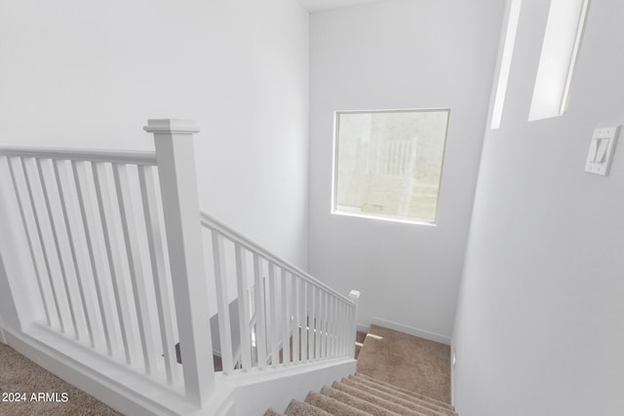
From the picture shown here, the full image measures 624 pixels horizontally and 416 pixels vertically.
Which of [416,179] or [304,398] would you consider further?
[416,179]

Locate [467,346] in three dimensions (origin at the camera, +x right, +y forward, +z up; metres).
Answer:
(1.29, 2.29, -1.14)

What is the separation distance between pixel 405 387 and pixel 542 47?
3.53 meters

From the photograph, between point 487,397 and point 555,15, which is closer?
point 555,15

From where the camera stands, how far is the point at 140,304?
1006 mm

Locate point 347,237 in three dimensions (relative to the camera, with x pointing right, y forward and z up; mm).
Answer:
(532, 4141, -437)

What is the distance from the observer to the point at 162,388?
1.04 meters

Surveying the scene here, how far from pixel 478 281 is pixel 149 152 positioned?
237 centimetres

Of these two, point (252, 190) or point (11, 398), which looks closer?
point (11, 398)

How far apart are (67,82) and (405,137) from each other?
3.33 m

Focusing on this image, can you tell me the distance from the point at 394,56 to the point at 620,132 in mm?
3195

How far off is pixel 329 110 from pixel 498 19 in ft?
6.65

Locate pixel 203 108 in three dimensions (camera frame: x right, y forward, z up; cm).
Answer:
(-85, 218, 78)

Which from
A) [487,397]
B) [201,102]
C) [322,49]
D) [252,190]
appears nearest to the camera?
[487,397]

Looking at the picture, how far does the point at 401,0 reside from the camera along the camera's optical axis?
10.4 feet

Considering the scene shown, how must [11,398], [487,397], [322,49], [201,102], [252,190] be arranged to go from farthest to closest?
[322,49]
[252,190]
[201,102]
[487,397]
[11,398]

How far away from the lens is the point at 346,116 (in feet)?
12.7

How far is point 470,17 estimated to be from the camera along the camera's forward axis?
294cm

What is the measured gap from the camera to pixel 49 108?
1.33 m

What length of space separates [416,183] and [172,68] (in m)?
3.03

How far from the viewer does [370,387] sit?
2715 millimetres

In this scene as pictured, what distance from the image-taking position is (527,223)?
1.18 metres

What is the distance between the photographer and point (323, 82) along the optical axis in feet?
12.3
